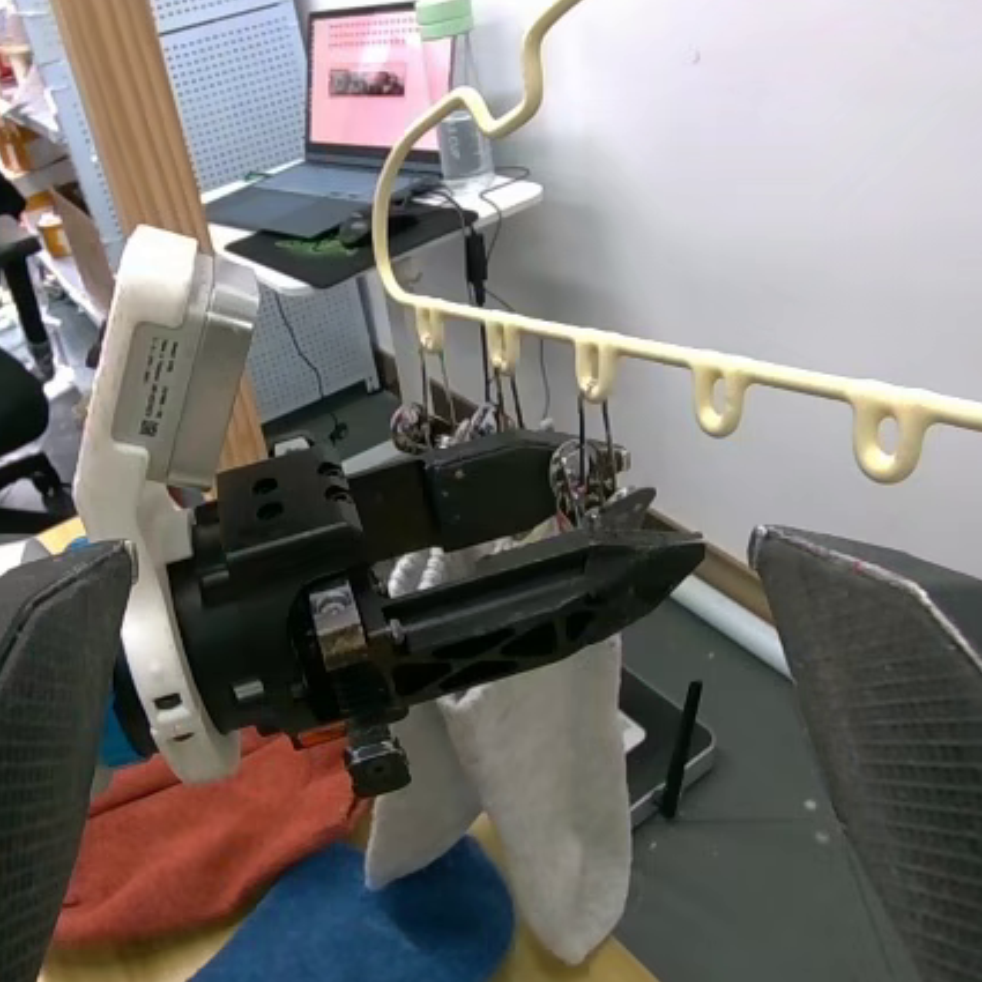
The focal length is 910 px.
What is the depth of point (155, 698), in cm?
18.9
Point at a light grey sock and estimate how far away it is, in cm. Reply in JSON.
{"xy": [521, 784], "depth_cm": 31.9}
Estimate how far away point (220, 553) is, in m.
0.195
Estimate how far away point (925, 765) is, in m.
0.075
